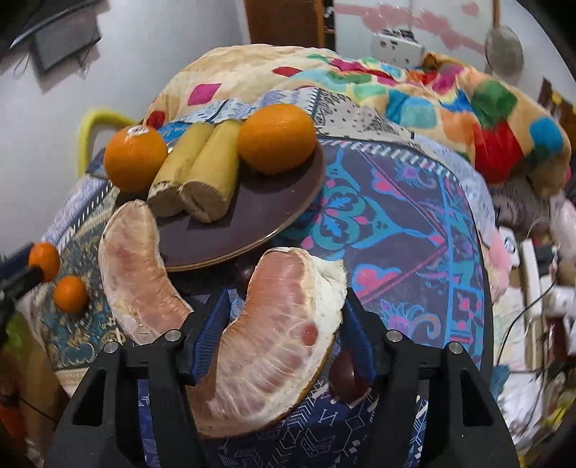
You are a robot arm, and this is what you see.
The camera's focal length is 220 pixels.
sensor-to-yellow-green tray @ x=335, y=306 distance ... Yellow-green tray not found
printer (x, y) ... Can't see any printer
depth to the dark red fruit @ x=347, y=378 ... 82 mm
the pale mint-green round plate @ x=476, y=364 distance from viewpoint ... Not in view
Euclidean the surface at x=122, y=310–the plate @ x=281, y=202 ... 123 mm
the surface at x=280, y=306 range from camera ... 97 mm
